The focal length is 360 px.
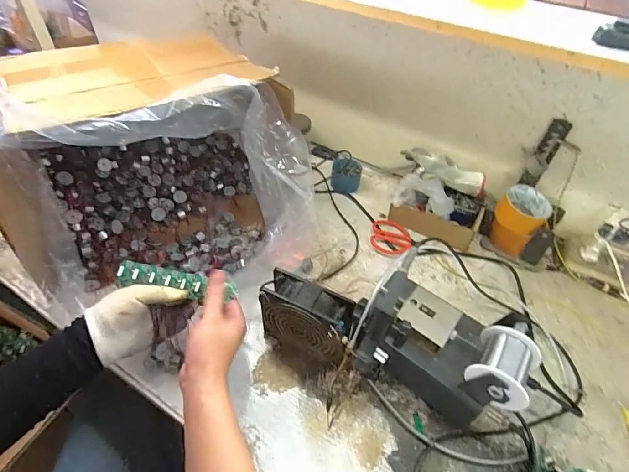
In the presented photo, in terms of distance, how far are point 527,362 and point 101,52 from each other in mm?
748

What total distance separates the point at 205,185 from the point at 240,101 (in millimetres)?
249

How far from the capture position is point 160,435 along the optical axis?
0.71m

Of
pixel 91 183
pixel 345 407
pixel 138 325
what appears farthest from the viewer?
pixel 91 183

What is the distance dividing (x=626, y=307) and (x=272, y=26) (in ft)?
2.76

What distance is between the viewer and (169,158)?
2.289 feet

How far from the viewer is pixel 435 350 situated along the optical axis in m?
0.47

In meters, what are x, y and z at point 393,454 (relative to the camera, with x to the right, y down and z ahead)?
(0.096, 0.261, 0.455)

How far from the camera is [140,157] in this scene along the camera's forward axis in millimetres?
652

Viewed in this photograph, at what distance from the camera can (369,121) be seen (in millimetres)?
790

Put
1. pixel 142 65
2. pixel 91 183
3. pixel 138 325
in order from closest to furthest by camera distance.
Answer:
pixel 138 325 → pixel 142 65 → pixel 91 183

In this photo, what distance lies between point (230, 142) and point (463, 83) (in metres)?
0.47

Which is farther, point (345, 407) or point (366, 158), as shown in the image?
point (366, 158)

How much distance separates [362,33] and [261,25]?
0.23 metres

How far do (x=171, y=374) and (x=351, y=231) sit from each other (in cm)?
38.1

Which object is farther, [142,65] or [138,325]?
[142,65]

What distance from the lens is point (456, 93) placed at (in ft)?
2.12

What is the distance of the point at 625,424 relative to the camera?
0.48 m

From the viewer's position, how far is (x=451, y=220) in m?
0.65

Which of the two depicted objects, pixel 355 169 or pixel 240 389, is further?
pixel 355 169

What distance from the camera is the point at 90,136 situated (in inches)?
16.02

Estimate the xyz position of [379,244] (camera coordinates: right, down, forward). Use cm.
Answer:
(12.1, 1.3, 67.4)

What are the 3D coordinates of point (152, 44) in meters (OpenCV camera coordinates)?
(-0.286, -0.340, 0.617)
